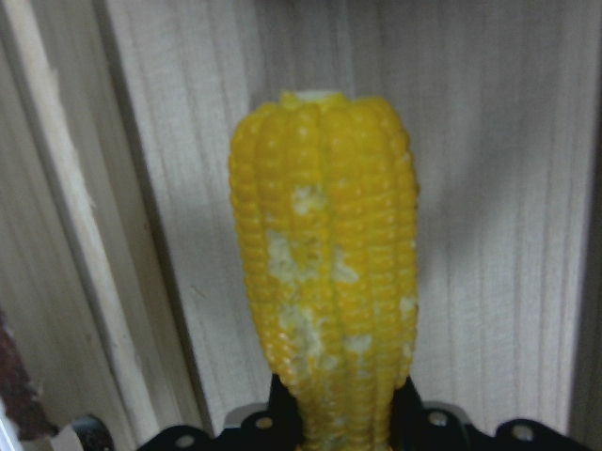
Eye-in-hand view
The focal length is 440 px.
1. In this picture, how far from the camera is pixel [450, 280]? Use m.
0.174
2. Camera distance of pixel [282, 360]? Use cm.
12.2
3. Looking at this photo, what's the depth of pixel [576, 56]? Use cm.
14.6
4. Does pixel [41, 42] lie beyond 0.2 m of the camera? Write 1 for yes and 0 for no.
0
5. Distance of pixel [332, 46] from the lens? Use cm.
14.5
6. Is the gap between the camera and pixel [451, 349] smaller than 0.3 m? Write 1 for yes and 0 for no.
1
